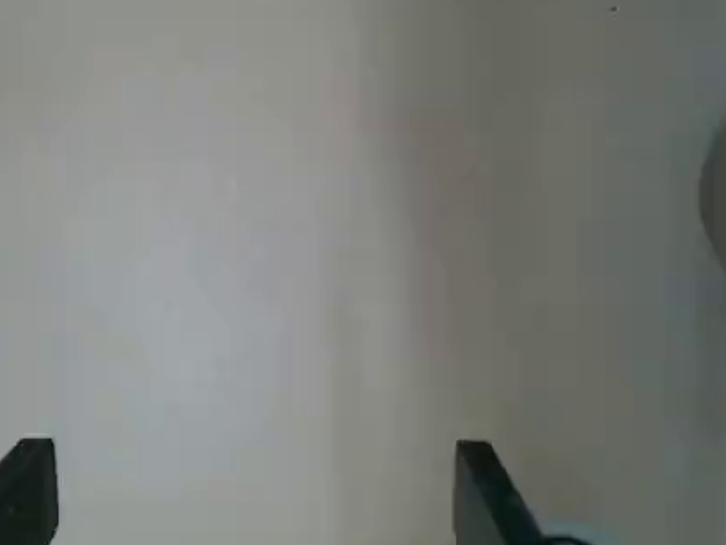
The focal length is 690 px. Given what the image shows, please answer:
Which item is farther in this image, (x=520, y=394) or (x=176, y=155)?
(x=520, y=394)

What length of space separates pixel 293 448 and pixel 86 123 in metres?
0.339

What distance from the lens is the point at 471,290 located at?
0.613 metres

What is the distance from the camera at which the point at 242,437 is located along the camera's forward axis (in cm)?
62.4

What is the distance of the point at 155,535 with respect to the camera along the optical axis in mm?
638

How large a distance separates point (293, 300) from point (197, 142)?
0.522ft

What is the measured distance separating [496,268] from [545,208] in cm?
6.6

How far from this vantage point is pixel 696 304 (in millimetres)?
632

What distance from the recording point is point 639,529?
2.201 ft

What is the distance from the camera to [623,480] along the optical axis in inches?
25.98

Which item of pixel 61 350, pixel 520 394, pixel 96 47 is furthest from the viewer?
pixel 520 394

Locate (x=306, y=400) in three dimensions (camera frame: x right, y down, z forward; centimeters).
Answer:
(-5.2, 11.3, 62.1)

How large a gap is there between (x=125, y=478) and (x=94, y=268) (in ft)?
0.645

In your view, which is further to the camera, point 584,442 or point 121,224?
point 584,442

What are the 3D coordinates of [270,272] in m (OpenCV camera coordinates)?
(-0.081, 0.000, 0.595)

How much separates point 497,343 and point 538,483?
0.139 meters

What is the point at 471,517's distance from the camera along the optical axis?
13.2cm

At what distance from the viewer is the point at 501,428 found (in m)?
0.641

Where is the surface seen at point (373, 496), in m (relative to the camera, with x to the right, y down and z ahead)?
(0.008, 0.203, 0.645)

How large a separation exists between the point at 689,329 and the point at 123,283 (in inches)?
19.60

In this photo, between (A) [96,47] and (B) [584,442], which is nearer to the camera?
(A) [96,47]

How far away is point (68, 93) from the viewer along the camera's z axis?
550 millimetres

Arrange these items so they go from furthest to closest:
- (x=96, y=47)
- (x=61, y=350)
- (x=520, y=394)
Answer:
(x=520, y=394) > (x=61, y=350) > (x=96, y=47)
